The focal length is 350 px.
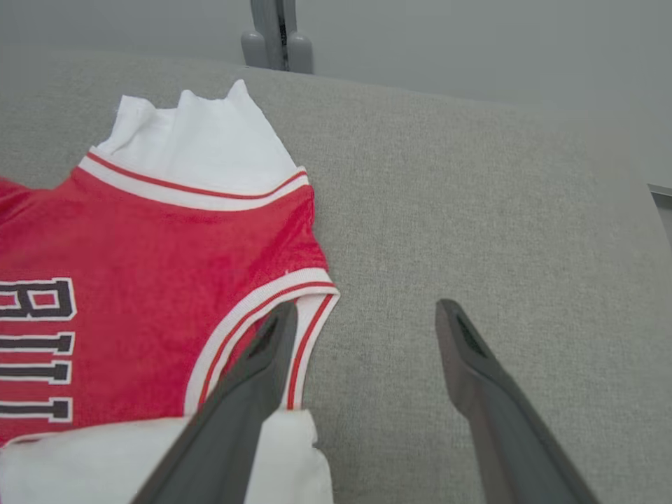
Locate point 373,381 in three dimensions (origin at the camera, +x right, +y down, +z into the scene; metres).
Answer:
(0.022, 0.076, 0.195)

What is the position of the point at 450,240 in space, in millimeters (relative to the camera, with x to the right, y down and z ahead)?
(83, -8, 246)

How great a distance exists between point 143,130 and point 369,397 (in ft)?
0.79

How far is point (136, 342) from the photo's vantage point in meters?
0.19

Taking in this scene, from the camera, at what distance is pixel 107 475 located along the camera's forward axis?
137 millimetres

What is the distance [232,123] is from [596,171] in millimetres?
313

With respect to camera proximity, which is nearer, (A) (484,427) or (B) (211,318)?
(A) (484,427)

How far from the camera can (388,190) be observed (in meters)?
0.27

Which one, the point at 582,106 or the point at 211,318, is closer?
the point at 211,318

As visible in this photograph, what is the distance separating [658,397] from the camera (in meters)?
0.20

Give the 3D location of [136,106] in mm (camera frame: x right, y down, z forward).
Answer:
(-145, -106, 268)

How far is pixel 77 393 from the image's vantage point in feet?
0.59

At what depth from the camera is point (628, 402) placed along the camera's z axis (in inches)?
7.85

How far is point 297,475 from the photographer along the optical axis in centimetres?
14.6

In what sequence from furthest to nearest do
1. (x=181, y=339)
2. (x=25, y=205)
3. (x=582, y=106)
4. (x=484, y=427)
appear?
(x=582, y=106) > (x=25, y=205) > (x=181, y=339) > (x=484, y=427)

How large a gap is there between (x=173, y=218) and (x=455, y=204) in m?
0.20

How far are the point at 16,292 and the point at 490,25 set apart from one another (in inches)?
24.23

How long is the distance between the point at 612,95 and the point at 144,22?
76.5cm

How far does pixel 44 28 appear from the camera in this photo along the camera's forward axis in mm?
613

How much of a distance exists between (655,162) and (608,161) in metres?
0.50

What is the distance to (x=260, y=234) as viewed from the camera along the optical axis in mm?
223

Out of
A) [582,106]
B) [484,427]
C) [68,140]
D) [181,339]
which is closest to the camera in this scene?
[484,427]
